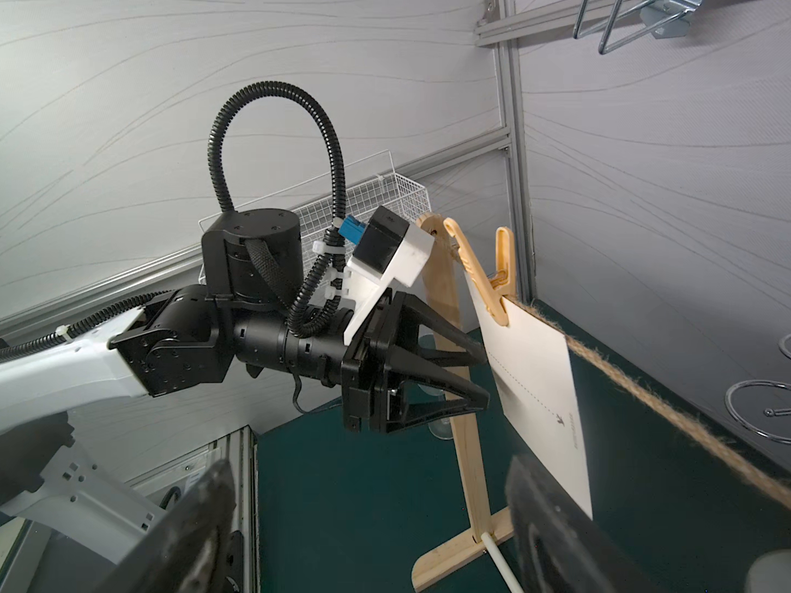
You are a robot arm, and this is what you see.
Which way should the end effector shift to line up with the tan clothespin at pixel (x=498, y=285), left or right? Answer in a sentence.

I'd say right.

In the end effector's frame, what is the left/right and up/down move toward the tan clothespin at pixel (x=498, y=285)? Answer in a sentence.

It's 8.7 cm to the right and 3.2 cm down in the gripper's frame.

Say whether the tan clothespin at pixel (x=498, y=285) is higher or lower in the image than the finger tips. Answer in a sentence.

In the image, the tan clothespin at pixel (x=498, y=285) appears higher than the finger tips.

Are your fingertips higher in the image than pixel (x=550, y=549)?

Yes.

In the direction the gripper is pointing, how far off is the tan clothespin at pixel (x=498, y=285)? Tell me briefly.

15.8 cm in the pointing direction.

